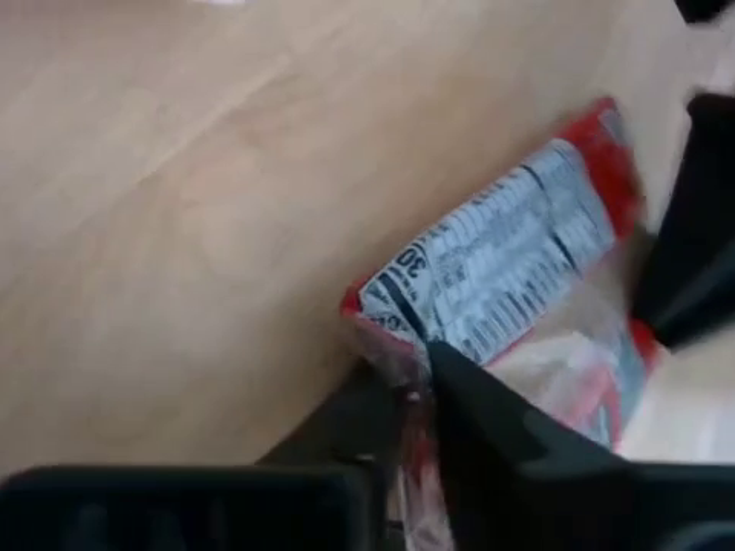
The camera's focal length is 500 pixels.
distance from camera to point (620, 77)?
(A) 22.6 centimetres
(B) 47.1 centimetres
(C) 204.4 centimetres
(D) 98.1 centimetres
Answer: (A) 22.6 centimetres
What distance is point (682, 259) from the camera at?
(A) 16.9 centimetres
(B) 9.1 centimetres
Answer: (A) 16.9 centimetres
distance camera point (81, 192)
(A) 8.2 centimetres
(B) 16.5 centimetres
Answer: (A) 8.2 centimetres
How far off is point (71, 97) from whoever took this picture?
(A) 4.4 centimetres
(B) 8.3 centimetres
Answer: (B) 8.3 centimetres
